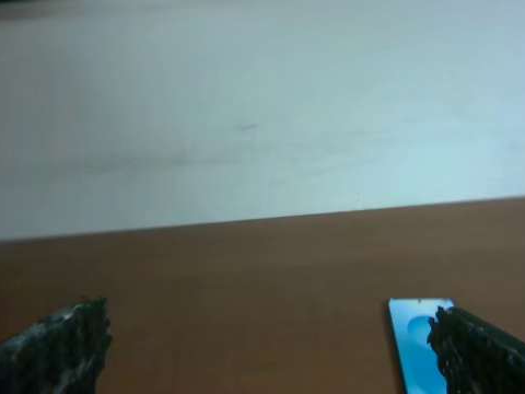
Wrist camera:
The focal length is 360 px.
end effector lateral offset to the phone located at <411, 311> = right 15.4 centimetres
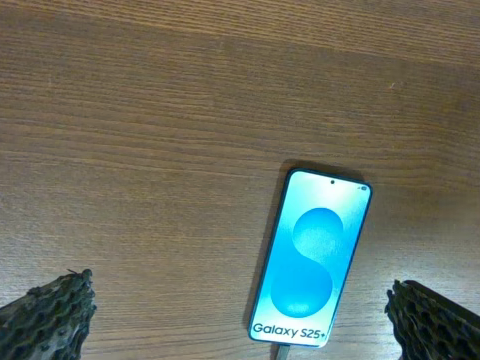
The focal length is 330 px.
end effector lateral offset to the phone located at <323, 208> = right 6.3 centimetres
